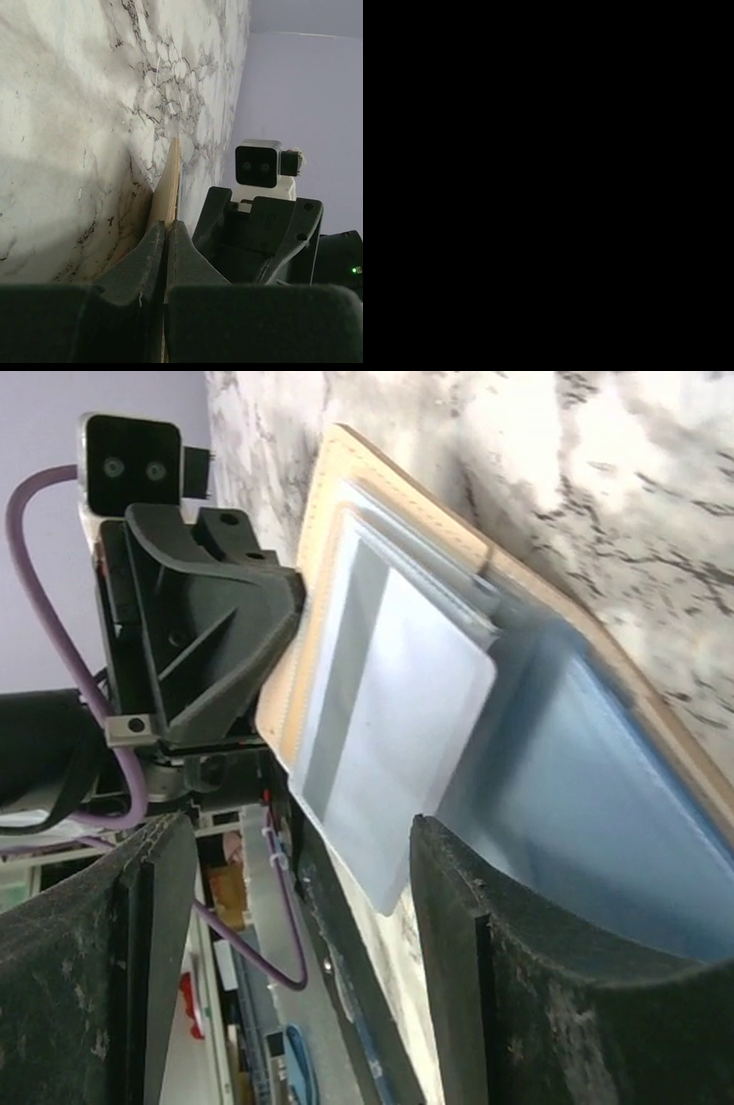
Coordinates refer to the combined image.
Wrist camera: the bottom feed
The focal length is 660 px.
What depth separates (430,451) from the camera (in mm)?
175

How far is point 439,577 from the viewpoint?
136 millimetres

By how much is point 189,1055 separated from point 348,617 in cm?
260.5

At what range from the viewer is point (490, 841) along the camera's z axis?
15.2cm

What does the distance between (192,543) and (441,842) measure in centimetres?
17.8

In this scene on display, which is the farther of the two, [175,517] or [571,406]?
[175,517]

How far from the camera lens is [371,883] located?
0.598 ft

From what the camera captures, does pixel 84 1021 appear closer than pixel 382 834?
Yes

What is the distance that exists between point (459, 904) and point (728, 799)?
43 millimetres

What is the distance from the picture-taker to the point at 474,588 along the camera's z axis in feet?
0.43

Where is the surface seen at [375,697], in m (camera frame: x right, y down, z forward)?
(0.002, -0.010, 0.159)

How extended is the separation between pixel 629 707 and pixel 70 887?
9.4 cm

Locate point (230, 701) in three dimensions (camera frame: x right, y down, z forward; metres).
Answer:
(-0.046, -0.012, 0.218)

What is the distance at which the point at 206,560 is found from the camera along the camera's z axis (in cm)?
23.7

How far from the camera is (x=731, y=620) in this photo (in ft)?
0.31

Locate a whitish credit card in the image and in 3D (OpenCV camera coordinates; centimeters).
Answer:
(390,715), at (0.5, -0.5, 15.5)

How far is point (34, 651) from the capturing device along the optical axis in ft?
2.33

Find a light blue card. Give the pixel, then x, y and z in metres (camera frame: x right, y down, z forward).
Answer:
(604, 799), at (0.041, 0.011, 0.118)

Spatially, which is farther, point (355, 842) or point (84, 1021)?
point (355, 842)
